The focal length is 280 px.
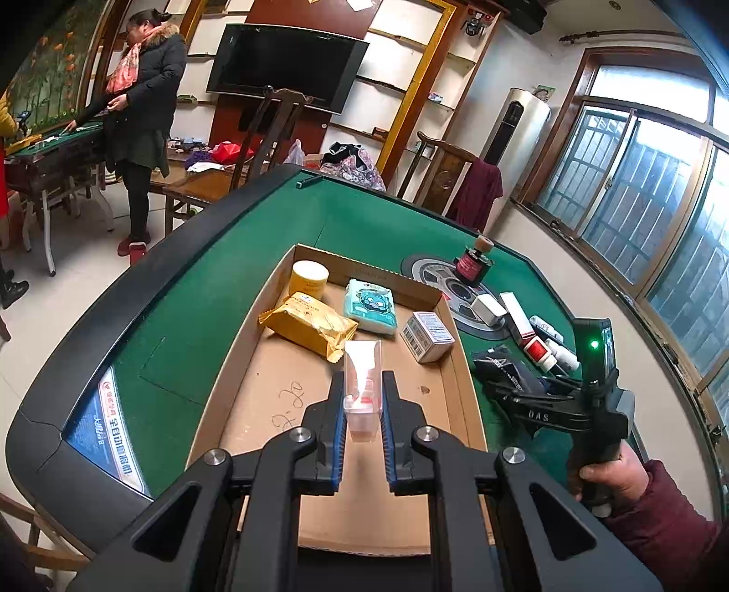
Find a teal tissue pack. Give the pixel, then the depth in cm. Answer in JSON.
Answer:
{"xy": [369, 308], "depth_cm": 30.5}

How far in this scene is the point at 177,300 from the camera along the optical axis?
0.241m

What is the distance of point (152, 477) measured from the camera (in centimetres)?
12.0

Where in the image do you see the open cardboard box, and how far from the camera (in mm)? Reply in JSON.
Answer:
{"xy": [255, 378], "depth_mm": 213}

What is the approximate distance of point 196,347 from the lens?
21.4 centimetres

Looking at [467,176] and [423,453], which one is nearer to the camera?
[423,453]

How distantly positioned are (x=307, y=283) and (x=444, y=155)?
134.4cm

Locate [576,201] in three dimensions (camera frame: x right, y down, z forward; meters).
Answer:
(1.600, -0.788, 1.543)

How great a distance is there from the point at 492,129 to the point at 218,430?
2419mm

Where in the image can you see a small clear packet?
(362, 364)

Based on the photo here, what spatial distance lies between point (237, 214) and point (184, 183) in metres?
1.051

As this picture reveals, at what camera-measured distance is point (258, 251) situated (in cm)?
35.5

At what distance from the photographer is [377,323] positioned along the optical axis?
29.5cm

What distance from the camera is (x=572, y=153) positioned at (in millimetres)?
1548

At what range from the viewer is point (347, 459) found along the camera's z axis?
18.7 cm

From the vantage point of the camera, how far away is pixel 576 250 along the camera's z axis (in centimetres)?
129.6

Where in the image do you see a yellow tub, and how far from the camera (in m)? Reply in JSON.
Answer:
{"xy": [310, 276], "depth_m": 0.287}

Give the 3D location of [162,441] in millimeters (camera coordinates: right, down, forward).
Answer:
(-141, 95, 142)

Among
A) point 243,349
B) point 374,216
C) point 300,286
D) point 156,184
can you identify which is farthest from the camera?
point 156,184

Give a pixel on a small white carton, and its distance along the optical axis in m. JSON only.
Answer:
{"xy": [428, 335], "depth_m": 0.284}

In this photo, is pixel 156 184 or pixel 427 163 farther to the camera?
pixel 427 163

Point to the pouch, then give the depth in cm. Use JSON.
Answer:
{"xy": [510, 364], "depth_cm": 28.0}

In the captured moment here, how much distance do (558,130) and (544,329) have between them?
214.7 cm
